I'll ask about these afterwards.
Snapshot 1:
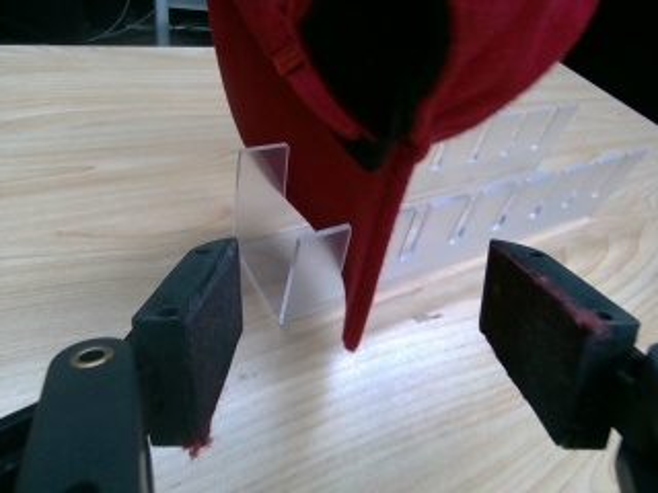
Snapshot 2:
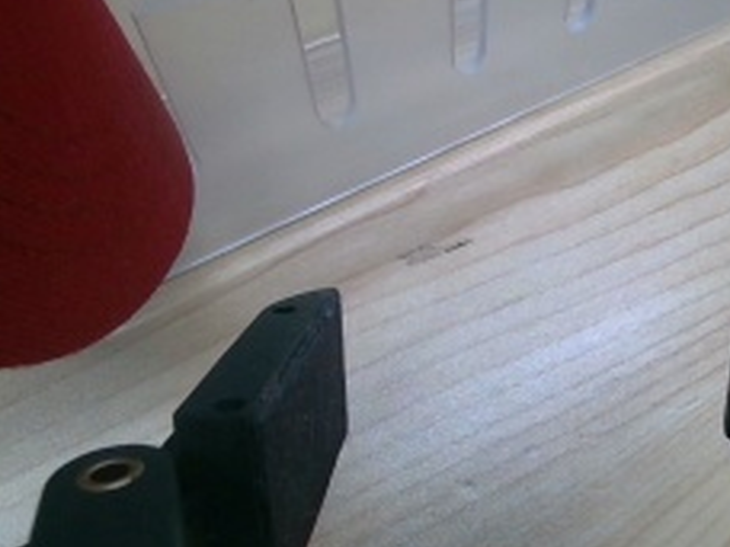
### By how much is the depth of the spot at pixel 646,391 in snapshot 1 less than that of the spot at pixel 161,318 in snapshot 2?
163 mm

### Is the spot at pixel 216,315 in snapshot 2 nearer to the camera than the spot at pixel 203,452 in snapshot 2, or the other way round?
the spot at pixel 203,452 in snapshot 2

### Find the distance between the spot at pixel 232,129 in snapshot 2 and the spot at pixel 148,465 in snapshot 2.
149 mm

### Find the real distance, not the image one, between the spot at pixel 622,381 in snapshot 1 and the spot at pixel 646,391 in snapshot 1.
5 mm

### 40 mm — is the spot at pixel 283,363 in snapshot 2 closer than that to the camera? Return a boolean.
false

